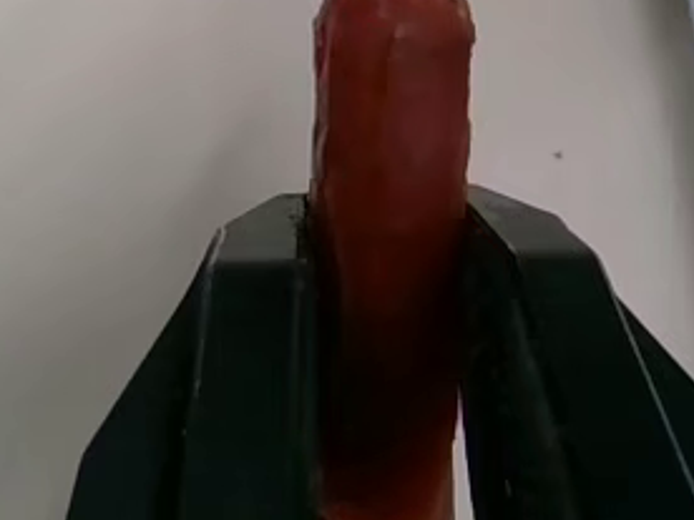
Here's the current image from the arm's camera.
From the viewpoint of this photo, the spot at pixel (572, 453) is 6.5 cm away.
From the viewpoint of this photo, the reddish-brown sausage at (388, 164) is 8.3 cm away.
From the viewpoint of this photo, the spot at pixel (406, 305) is 8.8 cm away.
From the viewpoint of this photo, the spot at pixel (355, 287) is 8.7 cm away.
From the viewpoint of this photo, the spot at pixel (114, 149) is 17.6 cm away.
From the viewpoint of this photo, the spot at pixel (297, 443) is 6.4 cm away.
